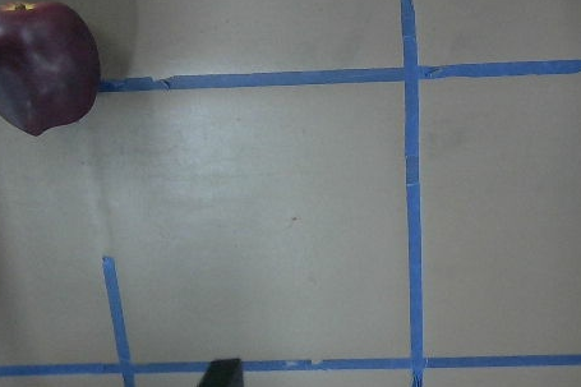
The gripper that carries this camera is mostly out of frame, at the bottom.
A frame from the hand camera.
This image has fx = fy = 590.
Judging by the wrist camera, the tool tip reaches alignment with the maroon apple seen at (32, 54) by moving up.
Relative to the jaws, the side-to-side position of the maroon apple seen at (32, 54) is 9 in left.
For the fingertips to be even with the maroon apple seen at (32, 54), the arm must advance 9 in.
